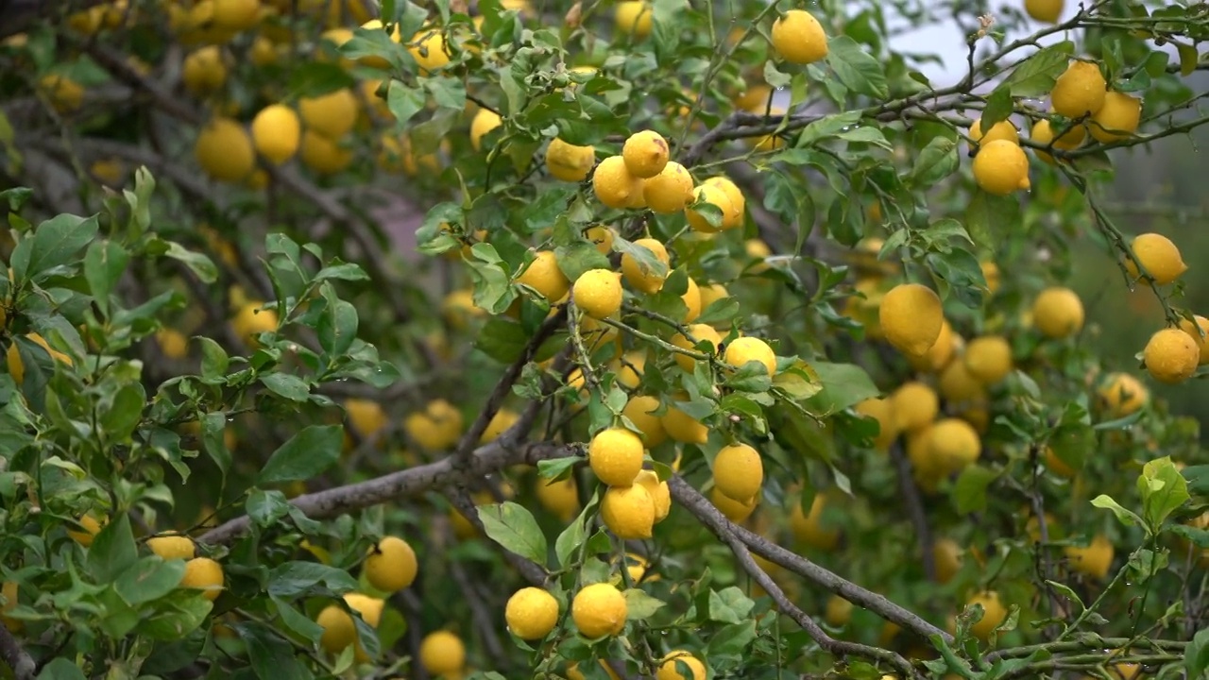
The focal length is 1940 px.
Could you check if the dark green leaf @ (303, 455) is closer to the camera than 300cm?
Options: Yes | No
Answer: Yes
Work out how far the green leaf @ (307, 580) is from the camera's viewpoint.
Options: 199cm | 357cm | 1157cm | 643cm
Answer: 199cm
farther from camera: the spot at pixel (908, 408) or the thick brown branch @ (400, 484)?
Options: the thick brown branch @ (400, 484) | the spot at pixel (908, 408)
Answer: the spot at pixel (908, 408)
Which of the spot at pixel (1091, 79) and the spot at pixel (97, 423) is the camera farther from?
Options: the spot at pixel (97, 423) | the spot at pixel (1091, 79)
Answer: the spot at pixel (1091, 79)
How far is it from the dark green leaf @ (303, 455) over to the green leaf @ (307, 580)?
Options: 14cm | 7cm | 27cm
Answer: 14cm
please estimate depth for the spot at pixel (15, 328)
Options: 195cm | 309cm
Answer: 195cm
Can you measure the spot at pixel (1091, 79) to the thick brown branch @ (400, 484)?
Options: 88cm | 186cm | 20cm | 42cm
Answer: 88cm
